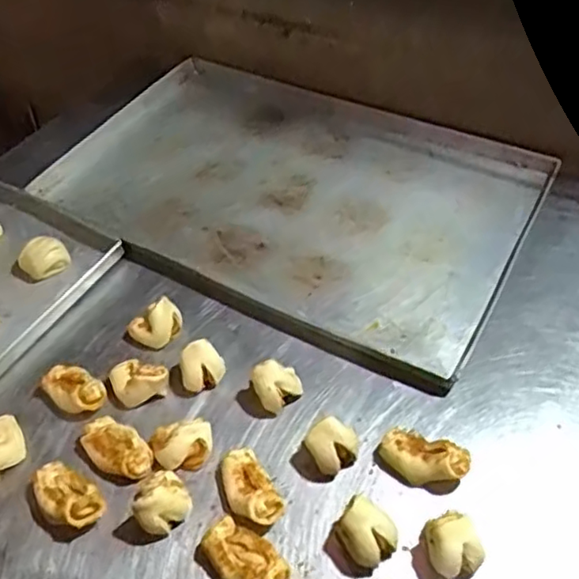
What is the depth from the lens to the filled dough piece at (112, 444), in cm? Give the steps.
Edges: (92, 421), (141, 479)
Physical span across the view ~ 8.3 cm
Span in pixels = sqrt((141 - 92)**2 + (479 - 421)**2) = 76 px
Focal length ~ 620 px
Depth = focal length * physical span / span in pixels = 620 * 8.3 / 76 = 67.7 cm
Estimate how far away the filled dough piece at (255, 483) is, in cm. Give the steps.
Edges: (227, 453), (272, 525)
Physical span across the view ~ 8.8 cm
Span in pixels = sqrt((272 - 227)**2 + (525 - 453)**2) = 85 px
Depth = focal length * physical span / span in pixels = 620 * 8.8 / 85 = 64.2 cm
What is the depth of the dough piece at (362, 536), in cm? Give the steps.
Edges: (343, 511), (390, 555)
Physical span across the view ~ 6.2 cm
Span in pixels = sqrt((390 - 343)**2 + (555 - 511)**2) = 64 px
Depth = focal length * physical span / span in pixels = 620 * 6.2 / 64 = 60.1 cm
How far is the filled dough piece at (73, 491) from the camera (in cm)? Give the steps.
Edges: (33, 495), (102, 495)
Physical span across the view ~ 7.2 cm
Span in pixels = 102 - 33 = 69 px
Depth = focal length * physical span / span in pixels = 620 * 7.2 / 69 = 64.7 cm
